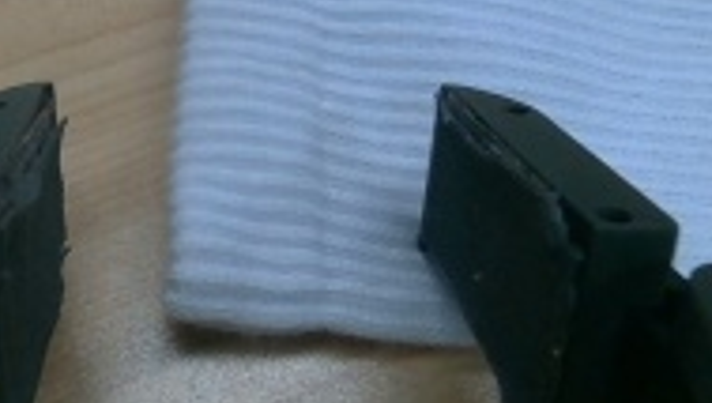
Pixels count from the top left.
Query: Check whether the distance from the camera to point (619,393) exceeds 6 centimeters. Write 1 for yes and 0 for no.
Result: 1
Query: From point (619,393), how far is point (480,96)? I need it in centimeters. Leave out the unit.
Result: 3.6
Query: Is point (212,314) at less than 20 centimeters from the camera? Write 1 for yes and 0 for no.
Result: 1
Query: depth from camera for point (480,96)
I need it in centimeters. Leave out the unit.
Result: 9.7
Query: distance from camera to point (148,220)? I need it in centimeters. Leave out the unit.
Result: 10.9
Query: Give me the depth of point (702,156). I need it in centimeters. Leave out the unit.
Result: 12.8
